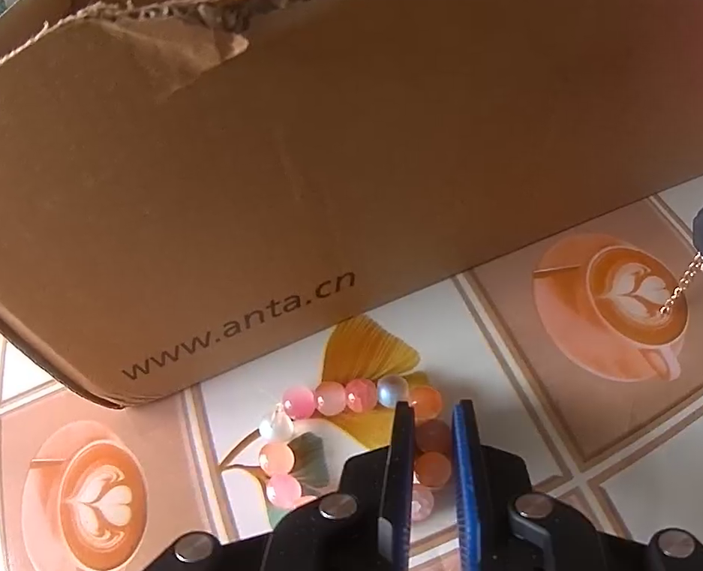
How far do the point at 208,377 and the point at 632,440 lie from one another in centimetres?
13.5

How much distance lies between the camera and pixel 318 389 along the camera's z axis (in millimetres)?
134

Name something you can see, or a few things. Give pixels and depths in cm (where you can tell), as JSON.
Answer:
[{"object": "thin gold chain", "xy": [681, 287]}, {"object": "table", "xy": [687, 447], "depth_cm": 10.7}, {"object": "open cardboard box", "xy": [349, 118], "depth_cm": 9.2}]

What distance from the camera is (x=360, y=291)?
0.468 ft

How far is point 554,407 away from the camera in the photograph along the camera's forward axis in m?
0.124

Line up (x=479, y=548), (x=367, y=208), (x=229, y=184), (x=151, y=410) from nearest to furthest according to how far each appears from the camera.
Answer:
(x=479, y=548) < (x=229, y=184) < (x=367, y=208) < (x=151, y=410)

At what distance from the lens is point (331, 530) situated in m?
0.073

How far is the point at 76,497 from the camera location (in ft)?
0.413

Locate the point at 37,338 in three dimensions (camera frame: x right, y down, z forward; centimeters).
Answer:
(-8.4, 1.2, 10.1)

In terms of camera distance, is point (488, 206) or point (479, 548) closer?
point (479, 548)

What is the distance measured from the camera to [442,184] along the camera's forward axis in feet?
0.391

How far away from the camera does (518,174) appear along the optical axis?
0.127 metres

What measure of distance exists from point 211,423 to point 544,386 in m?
0.104

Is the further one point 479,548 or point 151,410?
point 151,410

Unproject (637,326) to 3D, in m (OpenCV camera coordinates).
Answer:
(0.097, 0.013, 0.135)

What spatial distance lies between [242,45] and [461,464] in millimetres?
92

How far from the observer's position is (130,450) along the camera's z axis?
0.135m

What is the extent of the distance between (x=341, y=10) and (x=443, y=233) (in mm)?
78
